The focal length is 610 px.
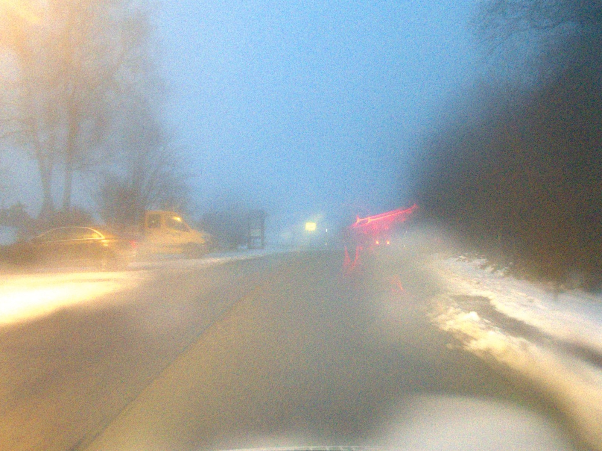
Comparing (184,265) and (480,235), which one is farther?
(480,235)

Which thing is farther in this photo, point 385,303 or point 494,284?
point 494,284

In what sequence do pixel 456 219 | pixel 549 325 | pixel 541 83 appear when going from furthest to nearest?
1. pixel 456 219
2. pixel 541 83
3. pixel 549 325

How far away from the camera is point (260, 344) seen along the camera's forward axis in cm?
775

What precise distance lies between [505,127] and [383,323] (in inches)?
246

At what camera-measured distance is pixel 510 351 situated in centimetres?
694

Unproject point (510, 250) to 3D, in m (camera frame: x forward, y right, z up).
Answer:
(20.14, 6.97, -0.79)

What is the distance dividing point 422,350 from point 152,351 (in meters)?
3.30

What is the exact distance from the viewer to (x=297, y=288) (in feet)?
49.2

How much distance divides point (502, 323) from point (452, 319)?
774 mm

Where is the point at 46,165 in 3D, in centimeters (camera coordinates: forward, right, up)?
(3628, -1511, 336)

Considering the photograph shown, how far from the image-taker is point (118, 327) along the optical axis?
29.4ft

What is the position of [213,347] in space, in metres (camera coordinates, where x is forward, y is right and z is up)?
(7.69, -1.10, -1.46)

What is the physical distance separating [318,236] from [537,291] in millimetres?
51442

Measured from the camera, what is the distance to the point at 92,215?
2827cm

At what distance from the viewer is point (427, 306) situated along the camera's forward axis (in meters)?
11.5

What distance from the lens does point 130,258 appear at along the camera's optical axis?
64.8 ft

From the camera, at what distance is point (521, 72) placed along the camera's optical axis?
11.8 m

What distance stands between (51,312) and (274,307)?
153 inches

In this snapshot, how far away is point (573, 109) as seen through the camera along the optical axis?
12199 millimetres

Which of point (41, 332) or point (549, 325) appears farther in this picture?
point (549, 325)

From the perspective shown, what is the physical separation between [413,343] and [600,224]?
6.50 m

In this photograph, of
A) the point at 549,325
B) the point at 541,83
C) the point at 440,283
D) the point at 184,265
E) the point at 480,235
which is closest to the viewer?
the point at 549,325
